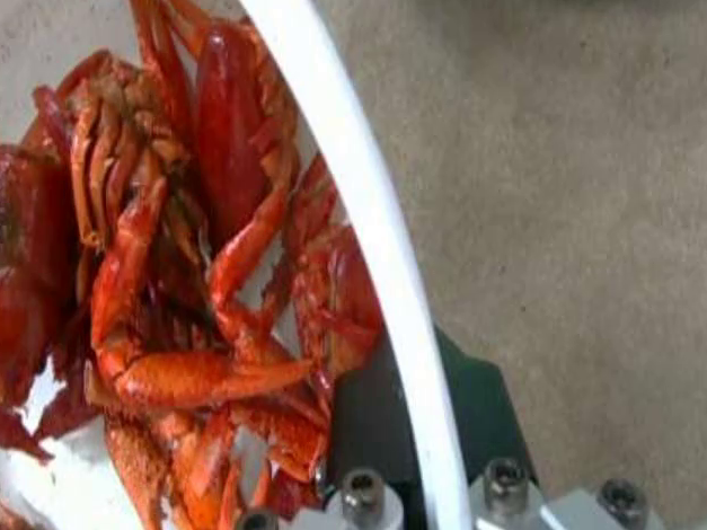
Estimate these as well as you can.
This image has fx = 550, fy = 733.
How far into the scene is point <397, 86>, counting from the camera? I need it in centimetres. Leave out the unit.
80.4
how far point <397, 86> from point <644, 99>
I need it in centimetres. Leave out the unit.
32.2
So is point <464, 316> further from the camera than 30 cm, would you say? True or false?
true
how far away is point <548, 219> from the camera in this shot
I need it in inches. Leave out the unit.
27.9
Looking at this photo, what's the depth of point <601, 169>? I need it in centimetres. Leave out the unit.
68.1
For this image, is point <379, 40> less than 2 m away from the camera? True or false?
true
